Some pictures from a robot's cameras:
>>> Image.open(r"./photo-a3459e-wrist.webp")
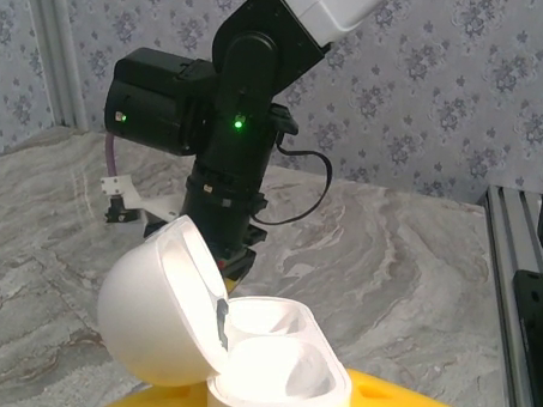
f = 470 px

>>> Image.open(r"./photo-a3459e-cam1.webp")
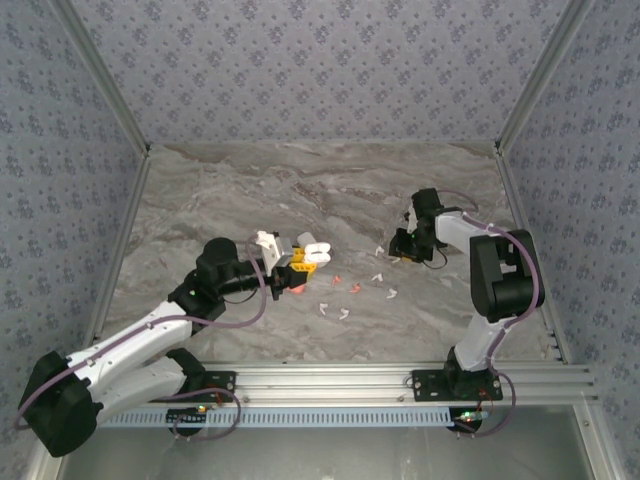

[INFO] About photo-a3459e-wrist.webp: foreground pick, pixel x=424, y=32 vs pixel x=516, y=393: pixel x=516, y=393
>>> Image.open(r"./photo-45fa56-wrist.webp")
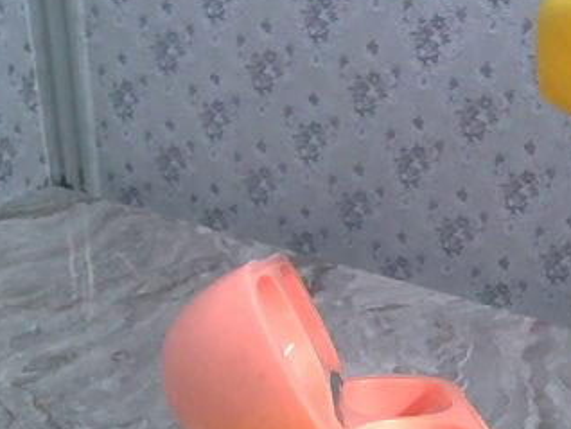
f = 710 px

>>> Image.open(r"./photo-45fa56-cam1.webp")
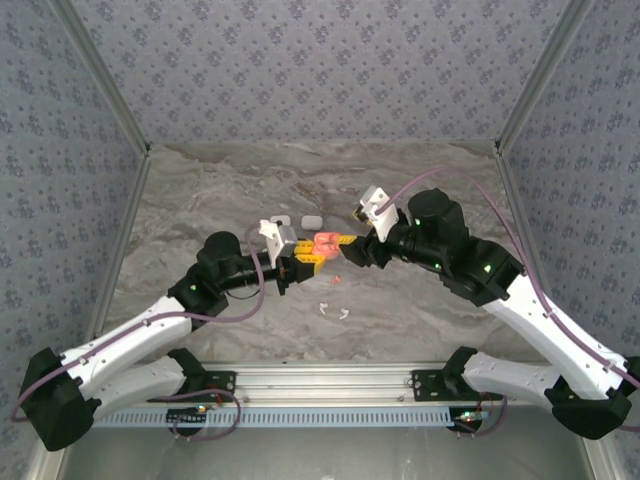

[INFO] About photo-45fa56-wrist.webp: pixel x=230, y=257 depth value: 0.740 meters
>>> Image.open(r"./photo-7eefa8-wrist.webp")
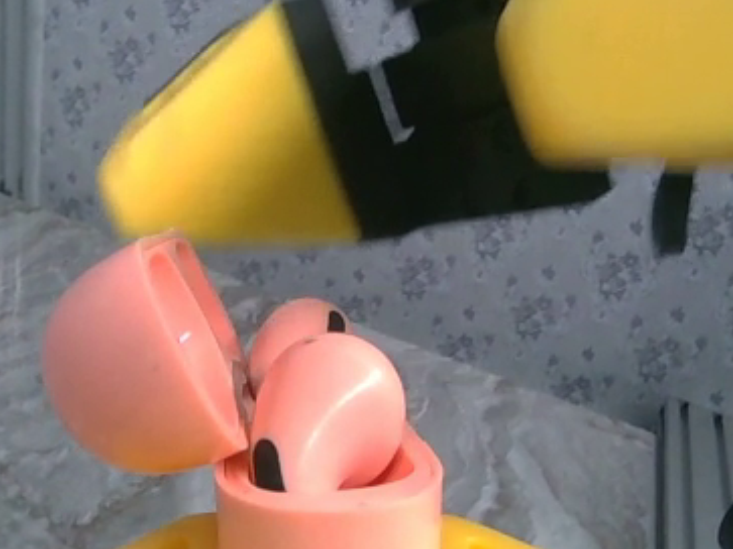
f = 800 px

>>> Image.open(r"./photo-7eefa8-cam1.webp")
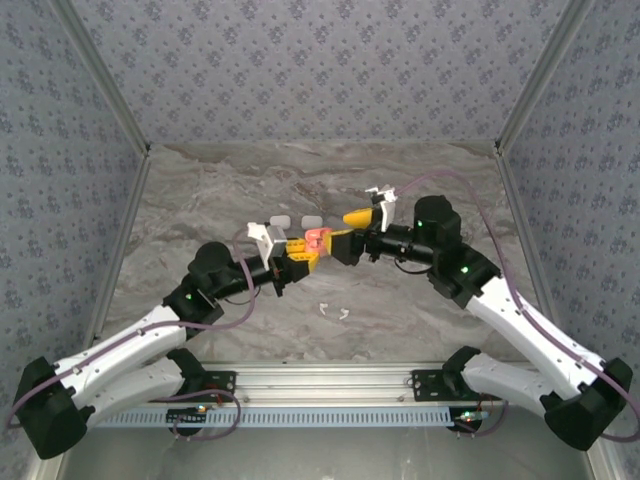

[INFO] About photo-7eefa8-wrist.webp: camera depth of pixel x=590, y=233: 0.714 meters
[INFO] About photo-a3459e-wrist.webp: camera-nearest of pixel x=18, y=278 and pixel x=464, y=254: pixel x=18, y=278
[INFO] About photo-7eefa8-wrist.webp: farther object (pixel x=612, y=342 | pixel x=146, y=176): pixel x=612, y=342
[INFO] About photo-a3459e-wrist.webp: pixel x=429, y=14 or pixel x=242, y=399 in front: pixel x=242, y=399
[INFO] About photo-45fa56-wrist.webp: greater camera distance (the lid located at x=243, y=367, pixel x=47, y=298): pixel x=47, y=298
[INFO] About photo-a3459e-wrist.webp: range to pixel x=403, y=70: 0.668 meters
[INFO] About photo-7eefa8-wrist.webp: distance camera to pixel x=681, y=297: 0.709 meters
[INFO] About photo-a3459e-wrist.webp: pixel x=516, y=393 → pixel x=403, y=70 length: 0.446 meters
